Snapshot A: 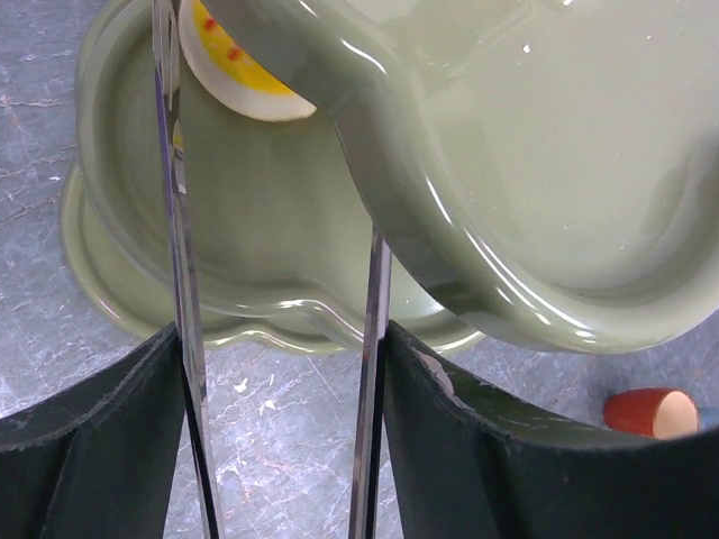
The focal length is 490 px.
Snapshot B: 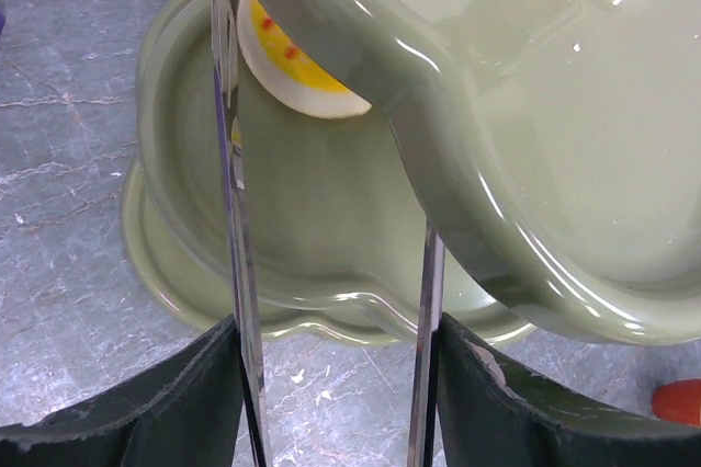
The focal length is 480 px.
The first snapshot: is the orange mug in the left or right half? right
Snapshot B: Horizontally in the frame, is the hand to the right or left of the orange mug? left
